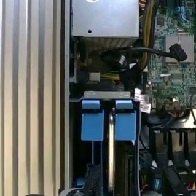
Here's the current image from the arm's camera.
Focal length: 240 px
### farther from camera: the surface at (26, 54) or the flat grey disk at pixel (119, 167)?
surface at (26, 54)

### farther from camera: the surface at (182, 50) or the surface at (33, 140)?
surface at (33, 140)

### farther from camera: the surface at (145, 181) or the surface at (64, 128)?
surface at (145, 181)

